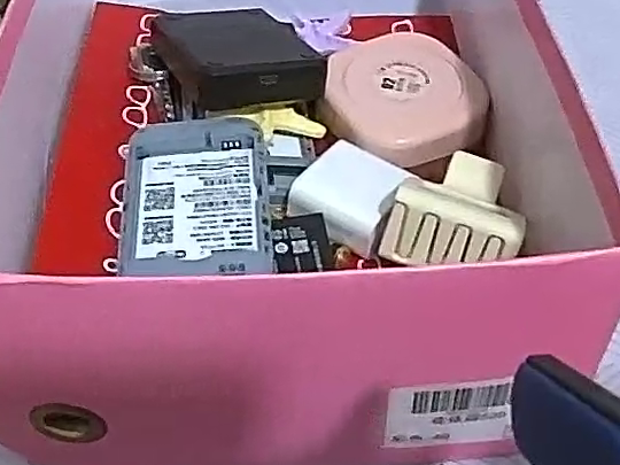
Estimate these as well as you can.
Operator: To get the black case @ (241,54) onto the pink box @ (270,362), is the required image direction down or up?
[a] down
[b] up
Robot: [a] down
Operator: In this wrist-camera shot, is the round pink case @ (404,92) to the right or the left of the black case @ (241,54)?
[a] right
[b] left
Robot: [a] right
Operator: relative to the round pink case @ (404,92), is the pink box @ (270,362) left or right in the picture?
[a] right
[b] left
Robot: [b] left
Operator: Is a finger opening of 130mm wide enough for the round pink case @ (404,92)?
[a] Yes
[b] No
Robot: [a] Yes
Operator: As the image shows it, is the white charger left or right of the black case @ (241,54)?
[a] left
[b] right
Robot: [b] right
